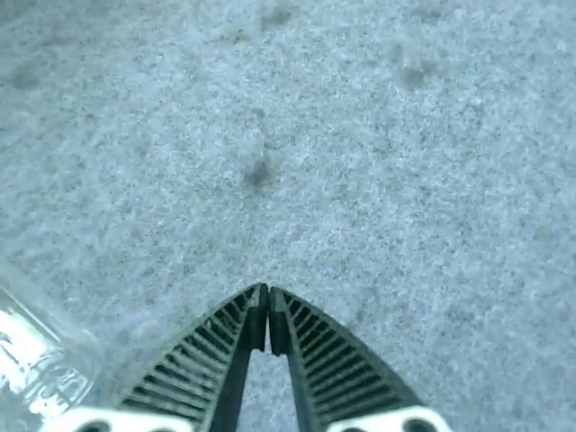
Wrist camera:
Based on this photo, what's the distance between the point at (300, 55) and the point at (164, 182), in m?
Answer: 0.102m.
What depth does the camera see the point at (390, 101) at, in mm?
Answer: 205mm.
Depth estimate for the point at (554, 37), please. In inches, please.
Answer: 8.5in.
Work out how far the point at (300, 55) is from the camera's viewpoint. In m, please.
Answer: 0.224m.
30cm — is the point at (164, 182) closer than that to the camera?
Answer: Yes.
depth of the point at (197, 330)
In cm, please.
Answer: 10.2cm.
